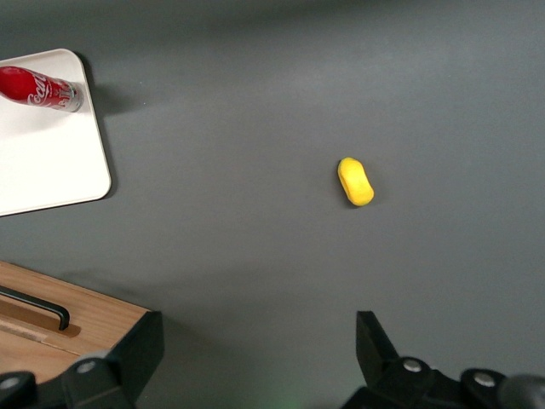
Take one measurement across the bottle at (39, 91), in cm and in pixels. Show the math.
True size ~ 4.9 cm
Endpoints: (36, 106), (43, 75)
Size in pixels = sqrt((43 - 36)**2 + (106 - 75)**2) = 32 px
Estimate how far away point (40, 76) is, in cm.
48.2
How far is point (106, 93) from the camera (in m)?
0.578
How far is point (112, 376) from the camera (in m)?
0.105
